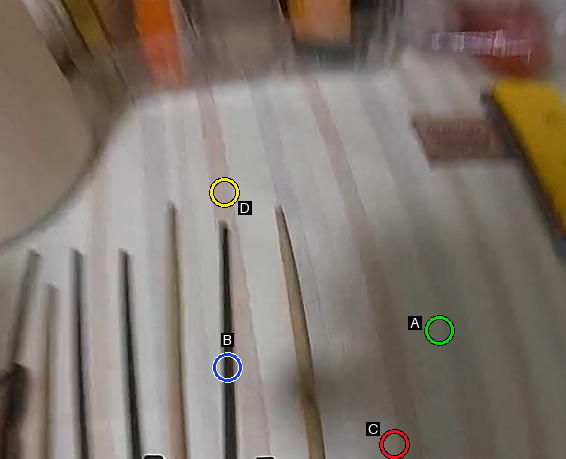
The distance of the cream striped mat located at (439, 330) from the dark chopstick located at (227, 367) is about 122 mm.
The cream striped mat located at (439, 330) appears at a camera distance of 253 mm.
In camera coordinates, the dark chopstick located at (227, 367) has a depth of 241 mm.
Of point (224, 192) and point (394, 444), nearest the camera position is point (394, 444).
